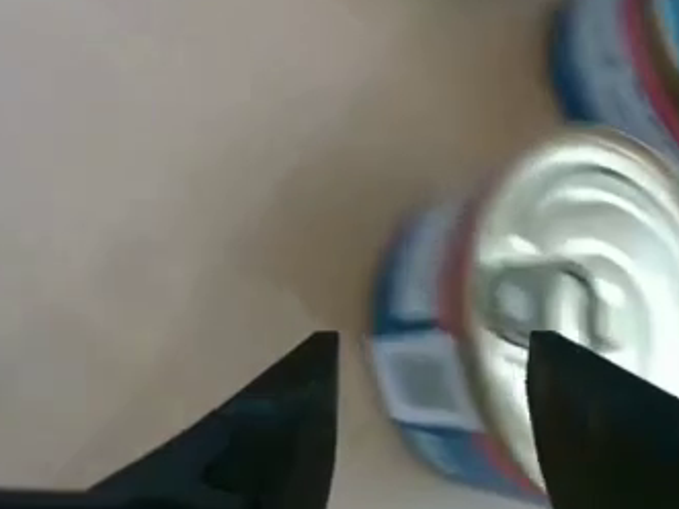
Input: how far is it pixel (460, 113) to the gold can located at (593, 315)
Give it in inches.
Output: Looks like 2.9 inches.
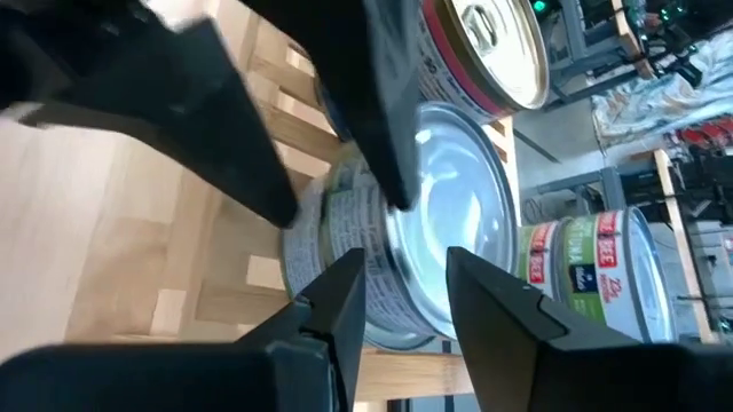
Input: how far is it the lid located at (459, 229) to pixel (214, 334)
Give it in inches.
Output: Looks like 3.9 inches.
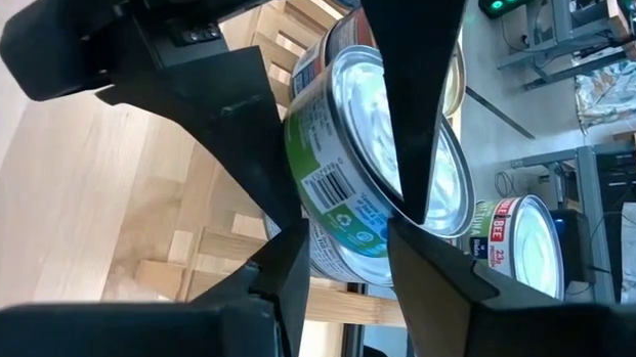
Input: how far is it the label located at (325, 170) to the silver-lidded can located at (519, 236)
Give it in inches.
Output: Looks like 6.1 inches.
